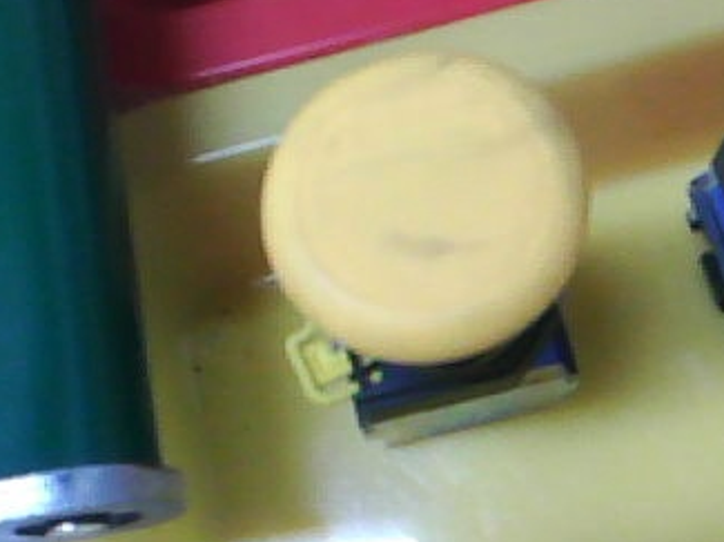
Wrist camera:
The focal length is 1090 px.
teleop here, will the round yellow cap at 424,188 fit between the pads at 90mm open?
yes

Give me the depth of the round yellow cap at 424,188. Reply in plain English.
126mm.

